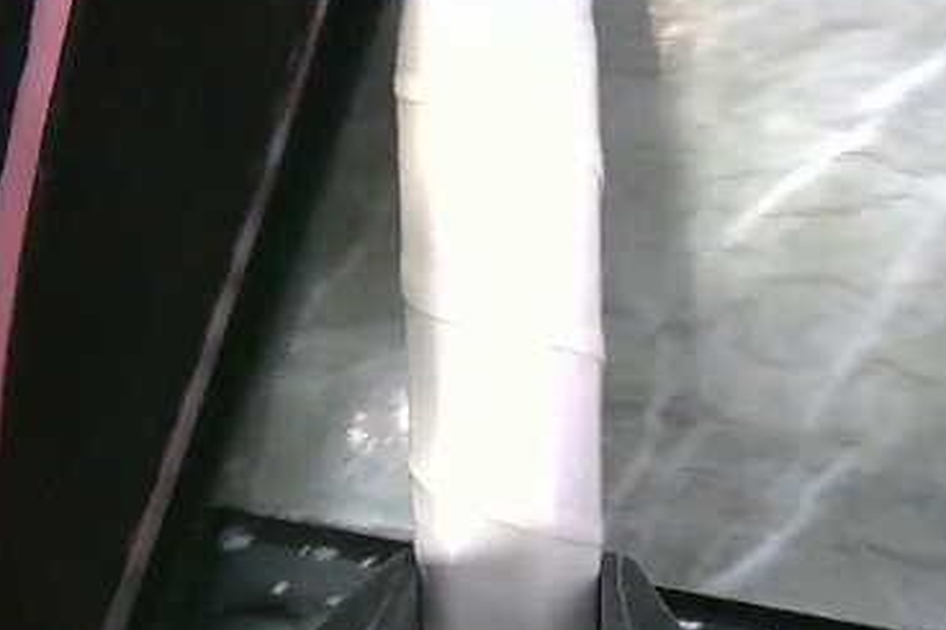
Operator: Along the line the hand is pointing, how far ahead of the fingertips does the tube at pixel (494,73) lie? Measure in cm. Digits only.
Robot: 3.0
